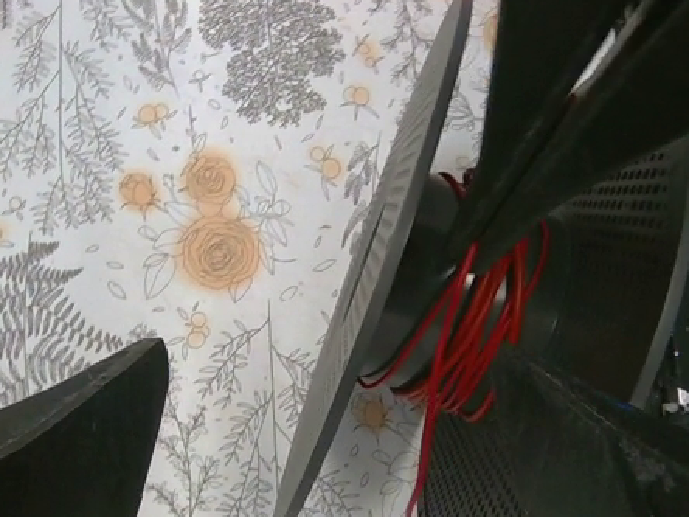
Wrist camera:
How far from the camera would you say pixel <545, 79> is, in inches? 4.2 in, roughly.
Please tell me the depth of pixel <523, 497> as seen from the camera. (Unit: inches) It's about 5.0 in away.
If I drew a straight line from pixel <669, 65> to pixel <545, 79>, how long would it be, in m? I'd say 0.021 m.
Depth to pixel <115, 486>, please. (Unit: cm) Estimated at 11.3 cm.
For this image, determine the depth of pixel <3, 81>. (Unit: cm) 33.7 cm from the camera.
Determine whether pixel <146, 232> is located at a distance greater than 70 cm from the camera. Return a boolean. False
